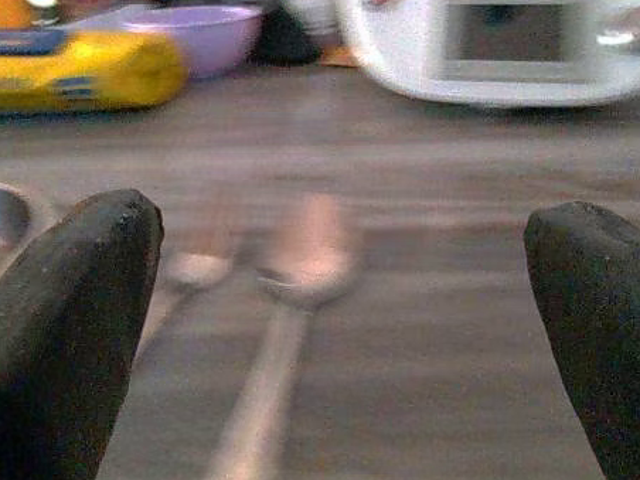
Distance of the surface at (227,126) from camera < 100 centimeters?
yep

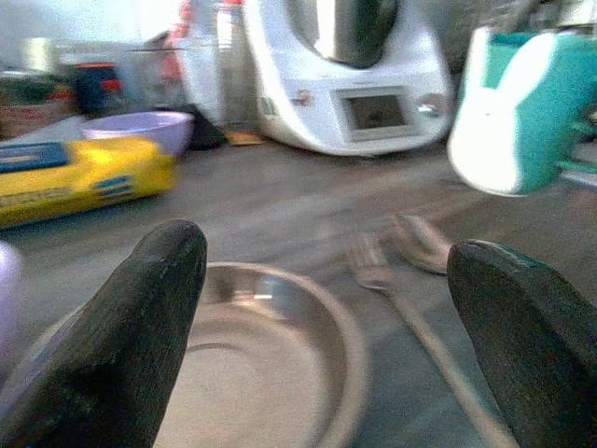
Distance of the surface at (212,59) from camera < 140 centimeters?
yep

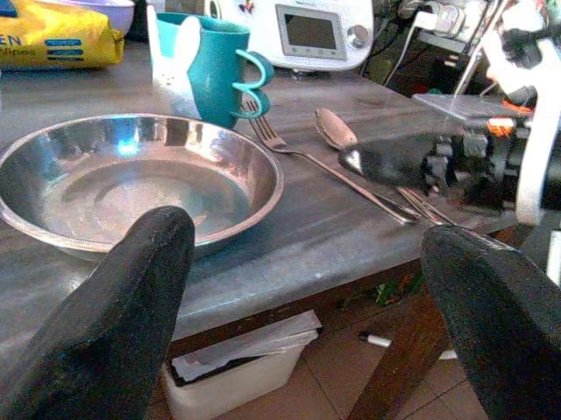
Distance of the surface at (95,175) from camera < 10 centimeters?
nope

